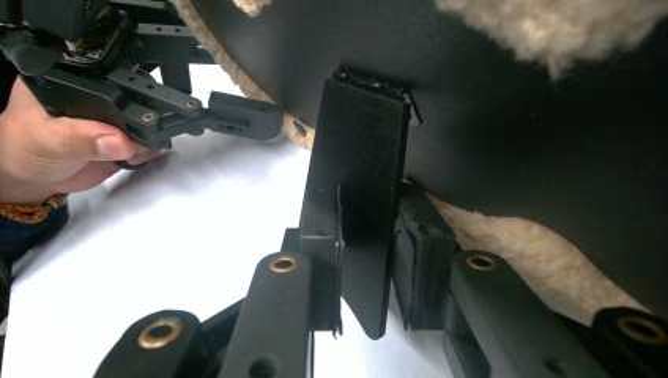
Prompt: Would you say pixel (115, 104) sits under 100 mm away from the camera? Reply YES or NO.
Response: NO

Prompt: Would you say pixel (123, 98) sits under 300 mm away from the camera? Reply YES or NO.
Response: YES

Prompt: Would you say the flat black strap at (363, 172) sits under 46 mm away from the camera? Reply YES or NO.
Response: NO

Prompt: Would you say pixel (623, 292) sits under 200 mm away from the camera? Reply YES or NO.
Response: YES

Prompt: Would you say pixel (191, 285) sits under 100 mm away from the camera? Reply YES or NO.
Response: NO

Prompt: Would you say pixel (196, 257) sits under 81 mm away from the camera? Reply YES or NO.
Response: NO

